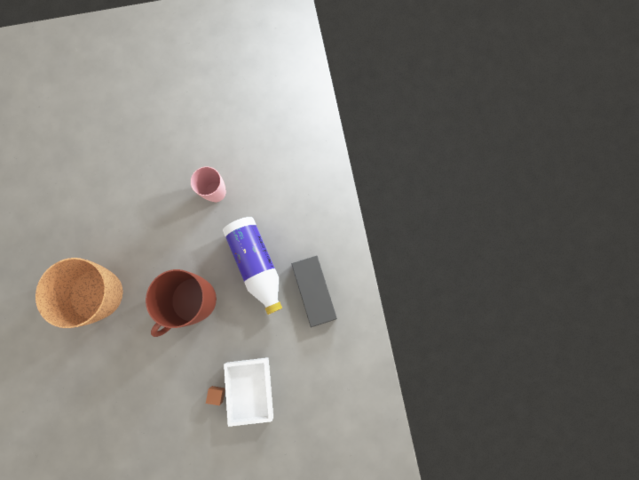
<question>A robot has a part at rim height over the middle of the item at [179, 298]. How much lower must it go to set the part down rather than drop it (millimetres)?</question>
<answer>roughly 102 millimetres</answer>
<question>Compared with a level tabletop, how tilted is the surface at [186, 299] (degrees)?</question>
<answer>roughly 0°</answer>
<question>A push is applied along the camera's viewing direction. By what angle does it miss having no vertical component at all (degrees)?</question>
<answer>roughly 80°</answer>
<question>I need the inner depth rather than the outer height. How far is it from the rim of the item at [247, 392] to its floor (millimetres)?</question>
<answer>roughly 21 millimetres</answer>
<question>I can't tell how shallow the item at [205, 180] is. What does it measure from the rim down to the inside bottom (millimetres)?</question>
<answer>roughly 69 millimetres</answer>
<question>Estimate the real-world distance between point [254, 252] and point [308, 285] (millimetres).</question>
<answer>roughly 120 millimetres</answer>
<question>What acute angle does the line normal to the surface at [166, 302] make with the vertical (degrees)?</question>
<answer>roughly 85°</answer>
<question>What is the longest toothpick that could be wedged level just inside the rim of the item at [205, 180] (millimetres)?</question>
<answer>roughly 53 millimetres</answer>
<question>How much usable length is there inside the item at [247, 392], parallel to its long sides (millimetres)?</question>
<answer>roughly 97 millimetres</answer>
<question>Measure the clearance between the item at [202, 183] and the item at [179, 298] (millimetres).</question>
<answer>roughly 141 millimetres</answer>
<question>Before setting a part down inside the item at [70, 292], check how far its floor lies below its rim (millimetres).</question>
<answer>roughly 77 millimetres</answer>
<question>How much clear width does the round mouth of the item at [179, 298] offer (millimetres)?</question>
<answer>roughly 93 millimetres</answer>
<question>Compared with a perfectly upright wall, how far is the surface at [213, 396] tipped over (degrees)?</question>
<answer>roughly 90°</answer>
